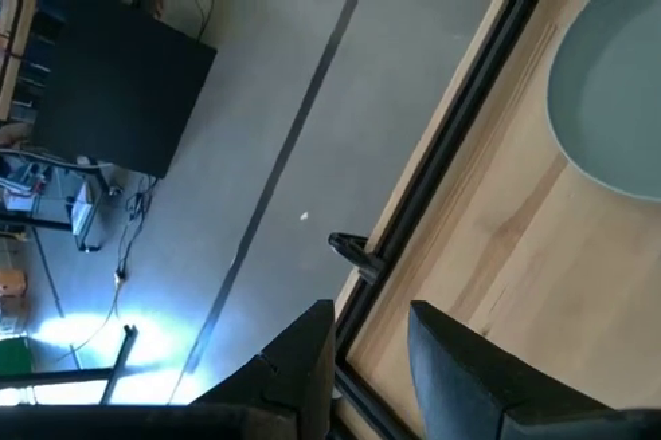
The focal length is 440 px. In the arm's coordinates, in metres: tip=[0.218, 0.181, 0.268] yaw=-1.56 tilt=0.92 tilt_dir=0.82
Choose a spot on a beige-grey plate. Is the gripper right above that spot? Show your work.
Beige-grey plate: pixel (654, 102)
Spot straight below the gripper: (624, 336)
Error right in the picture ≈ 0.044 m
Error up in the picture ≈ 0.165 m
Picture right, in the arm's axes = (cos(yaw), sin(yaw)) = (cos(-1.56), sin(-1.56)) = (0.011, -1.000)
Picture up, in the arm's axes = (-sin(yaw), cos(yaw)) = (1.000, 0.011)
Move = error right × picture right + error up × picture up = 0.044 × (0.011, -1.000) + 0.165 × (1.000, 0.011) = (0.165, -0.042) m
New position = tip + move = (0.218, 0.181) + (0.165, -0.042) = (0.383, 0.139) m
Distance to move = √(0.165² + (-0.042)²) = 0.170 m
Lined up (within 0.02 m)? 0.170 ≥ 0.02, so no
